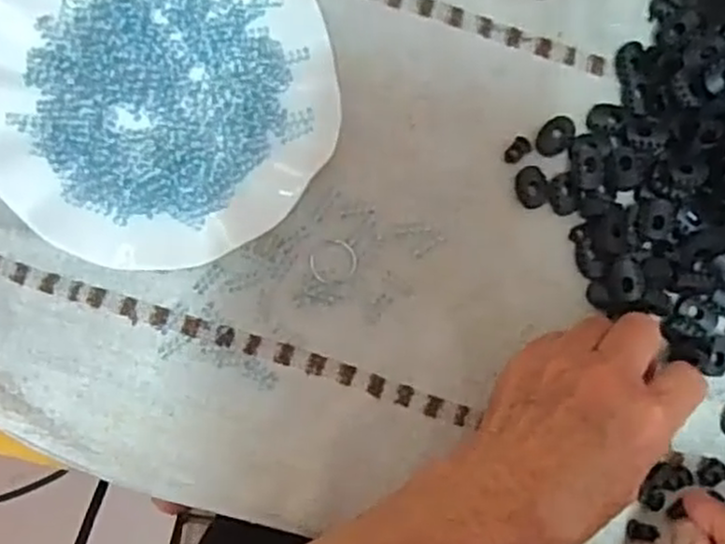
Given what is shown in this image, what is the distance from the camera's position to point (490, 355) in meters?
0.40

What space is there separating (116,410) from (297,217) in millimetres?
141

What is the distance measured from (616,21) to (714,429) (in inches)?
8.95

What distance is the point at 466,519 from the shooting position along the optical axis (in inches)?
12.23

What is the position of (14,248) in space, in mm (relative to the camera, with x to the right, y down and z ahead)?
(-185, -12, 392)

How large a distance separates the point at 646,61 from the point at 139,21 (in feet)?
0.89

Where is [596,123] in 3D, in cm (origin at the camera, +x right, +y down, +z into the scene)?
(12.6, -7.9, 40.9)

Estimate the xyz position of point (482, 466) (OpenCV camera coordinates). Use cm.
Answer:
(5.3, 8.7, 32.5)

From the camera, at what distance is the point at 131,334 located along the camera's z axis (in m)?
0.39

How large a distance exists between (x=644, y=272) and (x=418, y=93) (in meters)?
0.15

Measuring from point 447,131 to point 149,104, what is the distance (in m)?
0.16

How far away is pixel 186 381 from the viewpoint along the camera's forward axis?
38.9 cm

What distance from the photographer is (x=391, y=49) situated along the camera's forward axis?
1.354 ft

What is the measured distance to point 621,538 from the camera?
1.258 feet

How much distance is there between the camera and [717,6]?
399 mm

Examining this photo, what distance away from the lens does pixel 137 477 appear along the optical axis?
382 millimetres

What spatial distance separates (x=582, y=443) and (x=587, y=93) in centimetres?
20.0

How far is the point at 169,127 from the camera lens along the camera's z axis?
0.40m
